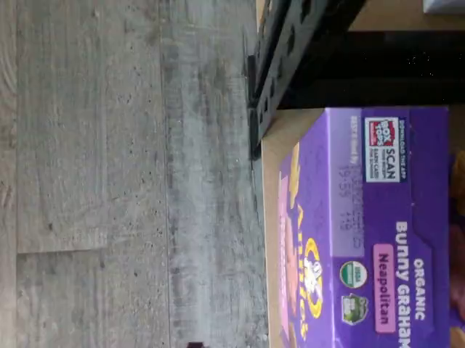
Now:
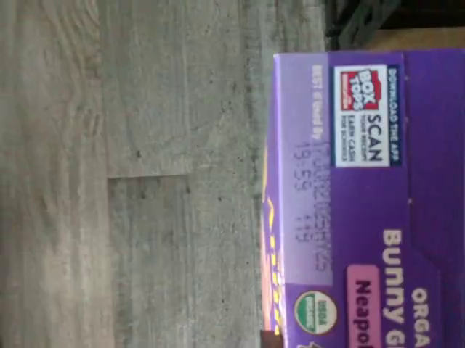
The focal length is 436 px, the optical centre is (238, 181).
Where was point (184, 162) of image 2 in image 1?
[99, 234]
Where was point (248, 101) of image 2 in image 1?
[168, 171]
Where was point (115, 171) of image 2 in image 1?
[25, 246]
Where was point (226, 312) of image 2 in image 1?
out of view
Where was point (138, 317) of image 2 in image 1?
out of view
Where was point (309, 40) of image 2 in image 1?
[231, 110]
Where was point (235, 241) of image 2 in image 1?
[150, 319]
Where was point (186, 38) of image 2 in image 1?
[106, 107]
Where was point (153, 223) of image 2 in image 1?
[63, 301]
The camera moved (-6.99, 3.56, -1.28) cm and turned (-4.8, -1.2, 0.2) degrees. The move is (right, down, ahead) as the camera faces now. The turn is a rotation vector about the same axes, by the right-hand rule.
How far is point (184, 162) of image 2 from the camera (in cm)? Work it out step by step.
Same point in image 1: (99, 234)
Lens distortion: small
Without the rotation = (99, 234) rotated by (4.8, 1.2, -0.2) degrees = (110, 197)
Disparity in x = 110 - 184 = -74 px
Pixels from centre = 110 - 238 = -128 px
Depth = (focal length × move right - pixels from centre × move ahead) / disparity = (436 × (-6.99) - (-128) × (-1.28)) / (-74) = (-3047.64 - 163.84) / (-74) = -3211.48 / (-74) = 43.4 cm
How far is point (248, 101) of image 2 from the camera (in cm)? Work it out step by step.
Same point in image 1: (168, 171)
Lens distortion: small
Without the rotation = (168, 171) rotated by (4.8, 1.2, -0.2) degrees = (177, 135)
Disparity in x = 177 - 248 = -71 px
Pixels from centre = 177 - 238 = -61 px
Depth = (focal length × move right - pixels from centre × move ahead) / disparity = (436 × (-6.99) - (-61) × (-1.28)) / (-71) = (-3047.64 - 78.08) / (-71) = -3125.72 / (-71) = 44.0 cm
